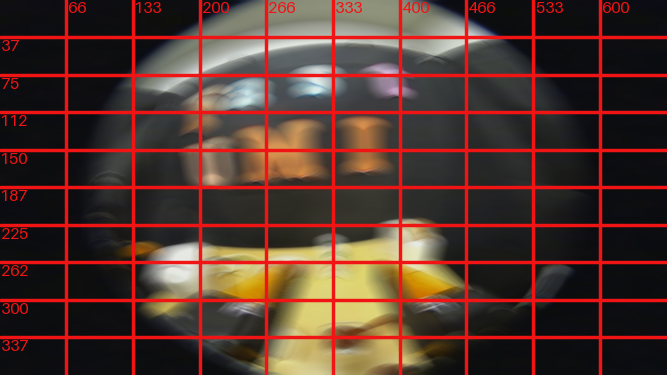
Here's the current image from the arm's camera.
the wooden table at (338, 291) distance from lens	45.0 cm
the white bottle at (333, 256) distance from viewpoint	50.1 cm
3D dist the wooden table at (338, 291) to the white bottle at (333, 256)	14.1 cm
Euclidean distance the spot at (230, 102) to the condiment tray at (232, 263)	95.0 cm
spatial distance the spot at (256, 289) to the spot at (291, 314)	42.8 cm
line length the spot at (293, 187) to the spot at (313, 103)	47.8 cm
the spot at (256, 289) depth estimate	8.8 cm
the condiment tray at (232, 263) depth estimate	60.5 cm
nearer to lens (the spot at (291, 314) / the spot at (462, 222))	The spot at (291, 314)
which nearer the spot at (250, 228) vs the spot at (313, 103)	The spot at (313, 103)
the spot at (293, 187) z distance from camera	79.0 cm
